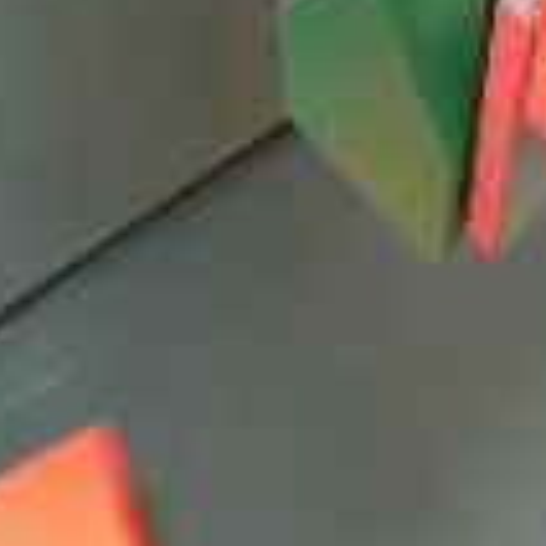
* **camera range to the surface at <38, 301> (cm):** 34
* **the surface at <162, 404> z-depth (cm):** 32
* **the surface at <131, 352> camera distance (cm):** 33
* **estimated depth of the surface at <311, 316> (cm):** 34
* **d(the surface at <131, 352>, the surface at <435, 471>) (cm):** 13
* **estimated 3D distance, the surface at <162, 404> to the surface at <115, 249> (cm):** 6
